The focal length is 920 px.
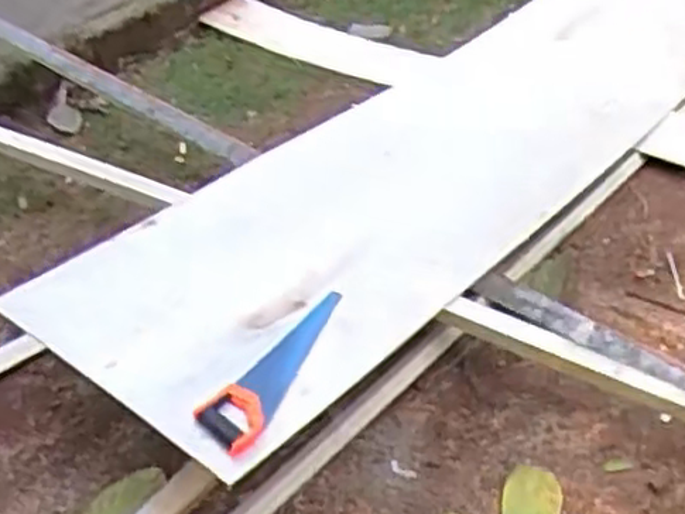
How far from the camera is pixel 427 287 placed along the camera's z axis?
2.00 meters

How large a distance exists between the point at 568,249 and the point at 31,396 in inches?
46.99

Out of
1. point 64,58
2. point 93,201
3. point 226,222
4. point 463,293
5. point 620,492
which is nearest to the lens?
point 620,492

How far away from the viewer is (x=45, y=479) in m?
1.75

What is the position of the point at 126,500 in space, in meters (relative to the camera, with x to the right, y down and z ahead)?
(-0.394, 0.444, 1.688)

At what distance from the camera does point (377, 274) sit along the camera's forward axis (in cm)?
205.1

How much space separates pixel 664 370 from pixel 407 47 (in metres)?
1.30

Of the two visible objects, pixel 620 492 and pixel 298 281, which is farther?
pixel 298 281

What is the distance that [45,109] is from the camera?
2731 millimetres

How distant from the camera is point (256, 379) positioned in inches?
64.21

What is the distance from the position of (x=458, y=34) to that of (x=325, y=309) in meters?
1.30

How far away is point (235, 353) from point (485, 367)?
48.3cm

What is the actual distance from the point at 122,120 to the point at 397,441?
138.4cm

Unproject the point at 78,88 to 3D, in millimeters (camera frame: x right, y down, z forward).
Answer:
(-774, -495, 2716)

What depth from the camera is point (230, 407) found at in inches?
62.30

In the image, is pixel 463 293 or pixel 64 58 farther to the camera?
pixel 64 58

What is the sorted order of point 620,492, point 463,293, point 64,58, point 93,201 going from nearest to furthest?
point 620,492, point 463,293, point 93,201, point 64,58

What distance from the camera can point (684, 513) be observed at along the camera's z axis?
158.2 cm

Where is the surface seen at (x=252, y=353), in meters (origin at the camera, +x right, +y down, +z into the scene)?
(-0.165, 0.177, 1.690)

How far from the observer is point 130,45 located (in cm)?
284.7

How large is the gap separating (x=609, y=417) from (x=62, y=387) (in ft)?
3.58

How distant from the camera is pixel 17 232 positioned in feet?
7.78

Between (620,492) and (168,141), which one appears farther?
(168,141)
